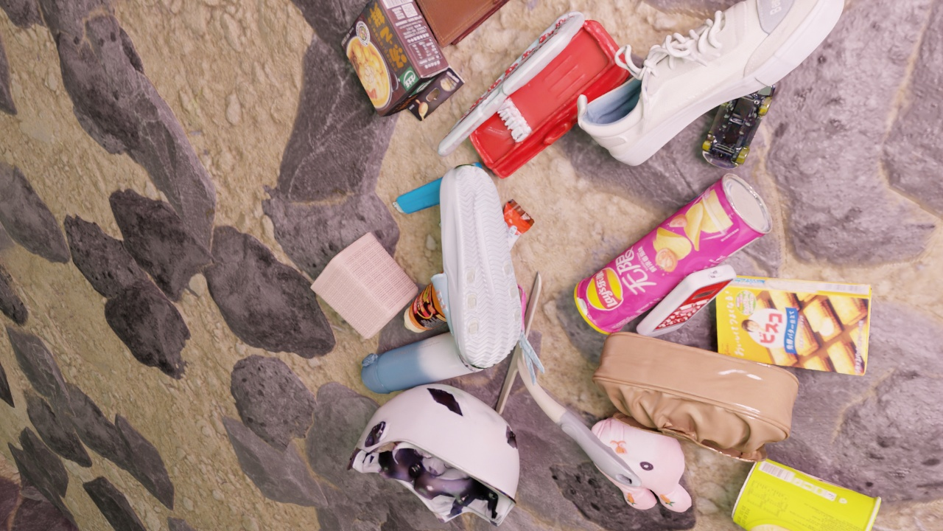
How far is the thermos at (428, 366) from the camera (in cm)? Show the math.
Edge pixels: (361, 375), (482, 370)
Physical size across the line of sight ≈ 17.5 cm
Size in pixels = √((482 - 361)² + (375 - 370)²) = 121 px
Focal length ≈ 680 px
Depth = focal length × physical size / size in pixels = 680 × 17.5 / 121 = 98.3 cm
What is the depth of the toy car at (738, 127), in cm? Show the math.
Edge pixels: (766, 86), (729, 168)
Physical size across the line of sight ≈ 8.4 cm
Size in pixels = √((766 - 729)² + (168 - 86)²) = 90 px
Depth = focal length × physical size / size in pixels = 680 × 8.4 / 90 = 63.5 cm
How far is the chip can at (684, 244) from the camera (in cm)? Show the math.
Edge pixels: (579, 314), (759, 194)
Physical size across the line of sight ≈ 22.5 cm
Size in pixels = √((759 - 579)² + (314 - 194)²) = 216 px
Depth = focal length × physical size / size in pixels = 680 × 22.5 / 216 = 70.8 cm
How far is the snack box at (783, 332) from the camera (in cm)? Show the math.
Edge pixels: (716, 319), (869, 331)
Physical size across the line of sight ≈ 15.6 cm
Size in pixels = √((869 - 716)² + (331 - 319)²) = 153 px
Depth = focal length × physical size / size in pixels = 680 × 15.6 / 153 = 69.3 cm
